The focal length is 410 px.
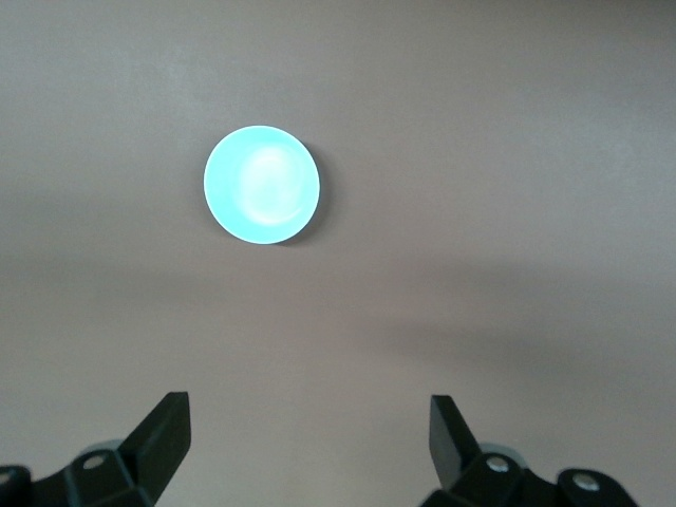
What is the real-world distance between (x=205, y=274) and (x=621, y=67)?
1.652ft

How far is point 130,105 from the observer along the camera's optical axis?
0.45m

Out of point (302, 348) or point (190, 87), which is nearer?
point (190, 87)

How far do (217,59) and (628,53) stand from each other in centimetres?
42.8

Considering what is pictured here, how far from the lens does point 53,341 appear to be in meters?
0.51

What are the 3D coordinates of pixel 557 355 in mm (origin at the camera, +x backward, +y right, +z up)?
(-480, 256, -119)

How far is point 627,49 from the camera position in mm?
413

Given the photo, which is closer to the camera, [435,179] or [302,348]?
[435,179]

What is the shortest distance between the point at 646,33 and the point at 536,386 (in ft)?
1.30

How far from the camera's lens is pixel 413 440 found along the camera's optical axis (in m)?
0.51

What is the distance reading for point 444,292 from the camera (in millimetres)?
473

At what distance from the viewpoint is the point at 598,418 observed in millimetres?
492

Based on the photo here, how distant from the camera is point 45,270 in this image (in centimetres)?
49.4

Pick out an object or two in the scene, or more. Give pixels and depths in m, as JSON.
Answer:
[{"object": "blue bowl", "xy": [261, 185], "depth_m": 0.452}]

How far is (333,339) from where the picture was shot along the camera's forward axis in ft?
1.61

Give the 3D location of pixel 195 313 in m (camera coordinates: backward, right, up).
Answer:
(-0.495, -0.176, -0.070)

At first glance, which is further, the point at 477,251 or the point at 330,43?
the point at 477,251

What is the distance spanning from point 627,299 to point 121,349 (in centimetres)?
60.8
